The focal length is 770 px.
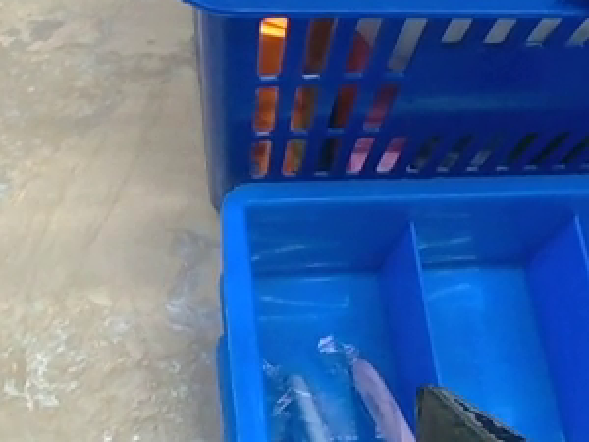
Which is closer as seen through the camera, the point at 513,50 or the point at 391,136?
the point at 513,50

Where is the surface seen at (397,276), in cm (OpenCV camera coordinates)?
(5.0, 2.8, 38.3)

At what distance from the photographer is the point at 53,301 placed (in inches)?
15.02

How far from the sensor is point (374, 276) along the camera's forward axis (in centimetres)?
41.0

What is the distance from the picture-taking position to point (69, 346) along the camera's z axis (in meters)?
0.37

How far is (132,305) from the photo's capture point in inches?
15.27

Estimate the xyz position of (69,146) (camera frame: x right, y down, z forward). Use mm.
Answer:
(-126, -41, 423)

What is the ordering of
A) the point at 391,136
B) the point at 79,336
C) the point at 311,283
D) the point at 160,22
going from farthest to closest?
1. the point at 160,22
2. the point at 311,283
3. the point at 79,336
4. the point at 391,136

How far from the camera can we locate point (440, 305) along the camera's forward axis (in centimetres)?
40.9

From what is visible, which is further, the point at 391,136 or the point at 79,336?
the point at 79,336

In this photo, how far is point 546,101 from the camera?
0.33 meters

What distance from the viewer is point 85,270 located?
39.2 cm

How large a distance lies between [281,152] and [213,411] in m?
0.13

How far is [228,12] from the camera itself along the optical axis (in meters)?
0.23

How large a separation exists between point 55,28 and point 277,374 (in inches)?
9.78

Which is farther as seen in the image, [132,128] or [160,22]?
[160,22]

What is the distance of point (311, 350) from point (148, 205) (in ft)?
0.39

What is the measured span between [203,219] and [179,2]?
0.490 feet

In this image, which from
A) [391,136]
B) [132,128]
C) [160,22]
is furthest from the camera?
[160,22]

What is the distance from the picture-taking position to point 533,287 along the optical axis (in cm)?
41.7

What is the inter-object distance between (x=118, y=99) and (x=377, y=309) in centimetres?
19.0

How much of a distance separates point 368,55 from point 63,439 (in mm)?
223

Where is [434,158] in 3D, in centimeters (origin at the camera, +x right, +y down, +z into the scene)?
(6.6, -2.9, 37.1)
